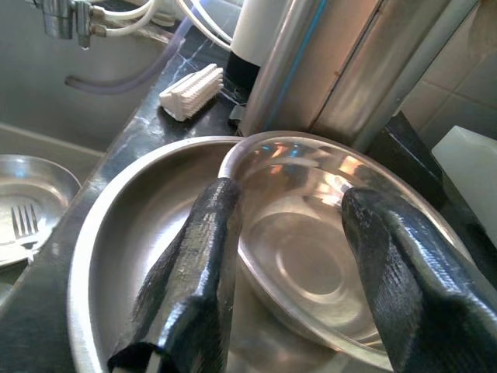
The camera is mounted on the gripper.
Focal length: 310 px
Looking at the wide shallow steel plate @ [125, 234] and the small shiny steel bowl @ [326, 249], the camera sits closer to the wide shallow steel plate.
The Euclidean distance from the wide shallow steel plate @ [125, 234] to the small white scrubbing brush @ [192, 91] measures 5.9 inches.
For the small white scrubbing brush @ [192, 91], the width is 1.2 inches.
